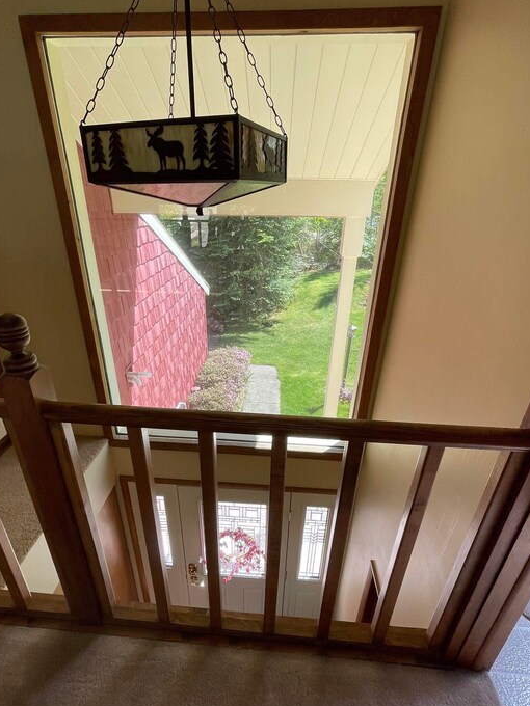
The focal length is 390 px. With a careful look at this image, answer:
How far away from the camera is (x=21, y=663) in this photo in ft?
3.86

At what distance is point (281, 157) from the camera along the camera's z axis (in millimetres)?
1229

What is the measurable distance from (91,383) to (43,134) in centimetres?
142

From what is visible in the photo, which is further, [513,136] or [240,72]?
[240,72]

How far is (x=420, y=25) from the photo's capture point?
5.52 ft

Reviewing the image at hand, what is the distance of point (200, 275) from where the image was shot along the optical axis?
272cm

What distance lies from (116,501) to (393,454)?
2.19m

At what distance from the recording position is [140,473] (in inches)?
41.8

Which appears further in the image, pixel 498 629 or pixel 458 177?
pixel 458 177

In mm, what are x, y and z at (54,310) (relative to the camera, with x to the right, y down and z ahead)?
(-1296, -255, 2366)

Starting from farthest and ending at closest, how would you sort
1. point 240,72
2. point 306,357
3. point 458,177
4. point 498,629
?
1. point 306,357
2. point 240,72
3. point 458,177
4. point 498,629

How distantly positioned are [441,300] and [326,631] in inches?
49.9

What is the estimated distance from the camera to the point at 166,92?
89.5 inches

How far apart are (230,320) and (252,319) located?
0.16m

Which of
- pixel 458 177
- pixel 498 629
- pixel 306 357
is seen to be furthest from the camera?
pixel 306 357

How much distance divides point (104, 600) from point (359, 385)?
5.89ft

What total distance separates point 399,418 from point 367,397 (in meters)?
0.50

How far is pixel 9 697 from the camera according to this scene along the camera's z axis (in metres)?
1.10

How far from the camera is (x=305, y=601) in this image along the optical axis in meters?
3.33

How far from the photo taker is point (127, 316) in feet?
8.98

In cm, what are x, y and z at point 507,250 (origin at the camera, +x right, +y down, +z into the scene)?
(69, -29, 114)

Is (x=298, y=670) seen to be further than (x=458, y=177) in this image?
No

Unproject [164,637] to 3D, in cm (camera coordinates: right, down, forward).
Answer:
(-34, 95, 126)
